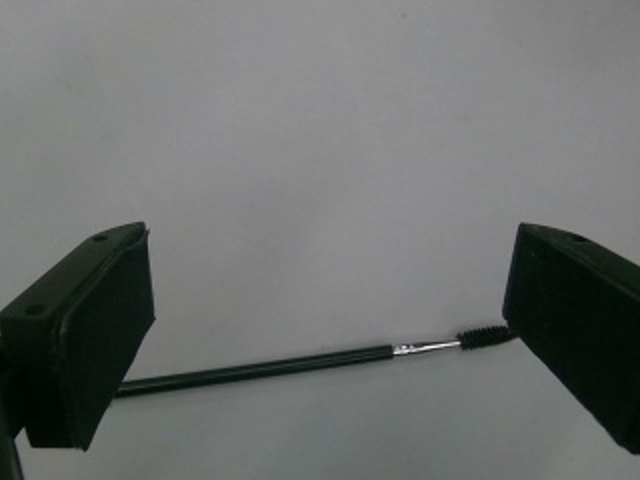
Question: What distance separates the brush @ (291,363) from the camera, in centimetres? Answer in a sentence.
Answer: Along the camera's viewing axis, the brush @ (291,363) is 17.2 centimeters out.

Question: In this picture, how far from the camera is the spot at pixel (197,205), in centimetres? Answer in a sentence.
Answer: Along the camera's viewing axis, the spot at pixel (197,205) is 18.3 centimeters out.

Question: Compute the depth difference, the spot at pixel (225,389) minus the spot at pixel (93,281). (in centimetres) Answer in a sentence.
Answer: The depth gap between the spot at pixel (93,281) and the farther spot at pixel (225,389) is 9.6 centimeters.

